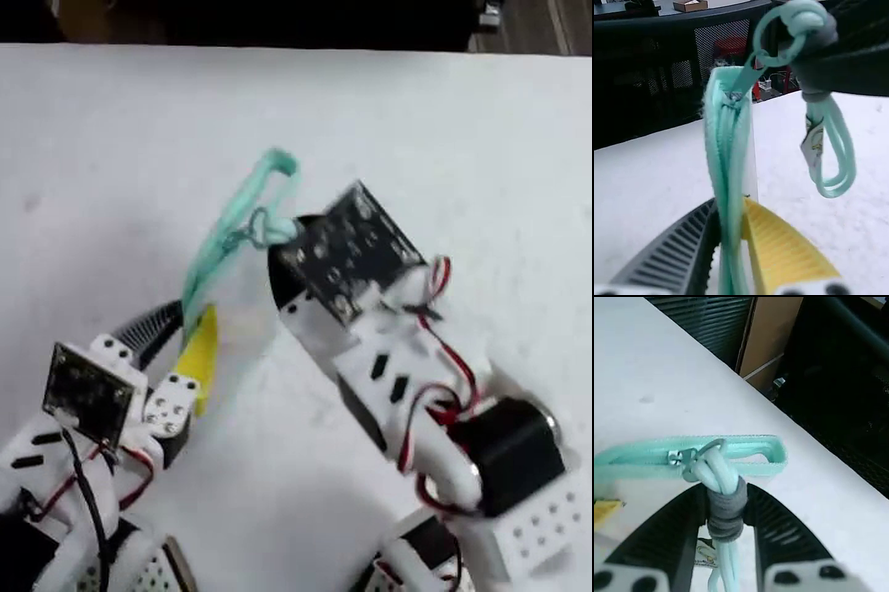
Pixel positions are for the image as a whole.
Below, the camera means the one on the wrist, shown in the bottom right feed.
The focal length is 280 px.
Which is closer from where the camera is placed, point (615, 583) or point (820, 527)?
point (615, 583)

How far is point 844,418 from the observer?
2.033 ft

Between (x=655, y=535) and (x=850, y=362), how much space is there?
52.1 cm

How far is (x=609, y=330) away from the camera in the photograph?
1.755ft

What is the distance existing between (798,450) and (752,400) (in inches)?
5.36

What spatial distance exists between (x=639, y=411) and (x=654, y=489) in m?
0.14

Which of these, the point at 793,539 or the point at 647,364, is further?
the point at 647,364

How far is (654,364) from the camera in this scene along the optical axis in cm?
51.7

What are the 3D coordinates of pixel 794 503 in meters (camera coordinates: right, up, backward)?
(0.082, -0.090, -0.428)

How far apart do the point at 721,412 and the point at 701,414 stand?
40 mm

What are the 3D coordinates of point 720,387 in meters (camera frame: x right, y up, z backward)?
(-0.041, 0.112, -0.537)

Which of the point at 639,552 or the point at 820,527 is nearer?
the point at 639,552

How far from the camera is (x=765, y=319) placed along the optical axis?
118.5cm

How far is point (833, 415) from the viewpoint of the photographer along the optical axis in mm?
638

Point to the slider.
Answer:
(676, 457)

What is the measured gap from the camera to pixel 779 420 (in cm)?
53.3

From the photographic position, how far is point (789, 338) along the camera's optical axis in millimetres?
1528

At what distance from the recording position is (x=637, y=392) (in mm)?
462
